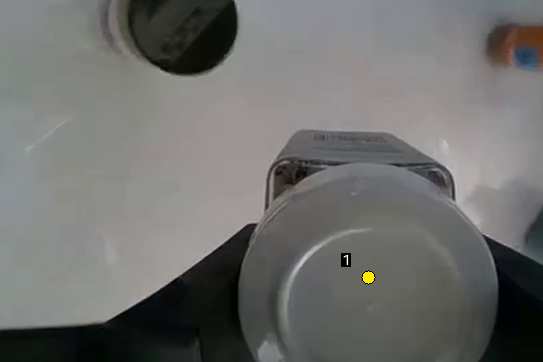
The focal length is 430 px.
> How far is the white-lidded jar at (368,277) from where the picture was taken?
7.0 cm
